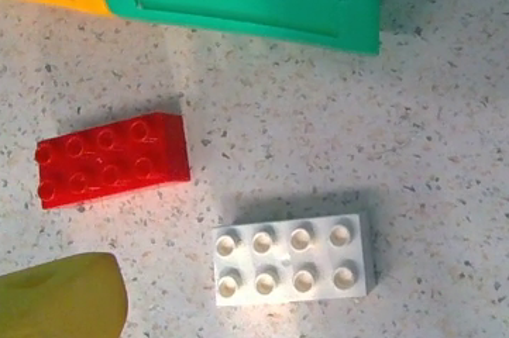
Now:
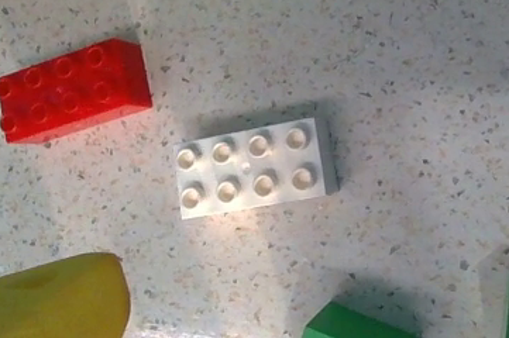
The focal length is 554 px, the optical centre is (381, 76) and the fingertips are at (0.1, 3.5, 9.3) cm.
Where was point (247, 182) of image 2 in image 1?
[286, 274]
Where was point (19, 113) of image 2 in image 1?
[57, 179]
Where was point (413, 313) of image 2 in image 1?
out of view
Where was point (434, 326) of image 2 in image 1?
out of view
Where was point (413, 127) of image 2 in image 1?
[457, 226]
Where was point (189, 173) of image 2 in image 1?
[227, 261]
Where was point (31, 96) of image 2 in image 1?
[71, 165]
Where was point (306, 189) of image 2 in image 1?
[347, 288]
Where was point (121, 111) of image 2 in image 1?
[160, 185]
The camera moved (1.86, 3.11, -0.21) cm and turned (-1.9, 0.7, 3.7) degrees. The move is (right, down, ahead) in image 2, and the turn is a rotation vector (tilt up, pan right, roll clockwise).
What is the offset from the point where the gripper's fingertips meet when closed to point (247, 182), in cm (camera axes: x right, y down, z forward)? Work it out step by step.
Same point in image 1: (286, 274)
Lens distortion: small
Corrected for the turn = (286, 274) rotated by (1.9, -0.7, -3.7) degrees = (292, 260)
Parallax in y = 260 - 182 = 78 px
Pixels from centre = 260 - 76 = 184 px
Depth = (focal length × move down - pixels from centre × move ahead) / parallax = (554 × 3.11 - 184 × (-0.21)) / 78 = (1722.94 - (-38.64)) / 78 = 1761.58 / 78 = 22.6 cm
Right of the camera = (x - centre x) × depth / focal length = (247 - 381) × 22.6 / 554 = -5.5 cm
Down from the camera = (y - centre y) × depth / focal length = (182 - 76) × 22.6 / 554 = 4.3 cm
Offset = (right, down, depth) - fingertips = (-5.5, 4.3, 22.6) - (0.1, 3.5, 9.3) = (-5.6, 0.8, 13.3) cm
Between the fingers? no
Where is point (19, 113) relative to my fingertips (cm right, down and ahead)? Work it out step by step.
Same point in image 1: (57, 179)
Lens distortion: small
Corrected for the turn = (57, 179) rotated by (1.9, -0.7, -3.7) degrees = (57, 182)
Parallax in y = 182 - 113 = 69 px
Pixels from centre = 182 - 76 = 106 px
Depth = (focal length × move down - pixels from centre × move ahead) / parallax = (554 × 3.11 - 106 × (-0.21)) / 69 = (1722.94 - (-22.26)) / 69 = 1745.2 / 69 = 25.3 cm
Right of the camera ≈ -16.8 cm
Down from the camera ≈ 1.7 cm
Offset = (right, down, depth) - fingertips = (-16.8, 1.7, 25.3) - (0.1, 3.5, 9.3) = (-16.9, -1.8, 16.0) cm
Between the fingers? no
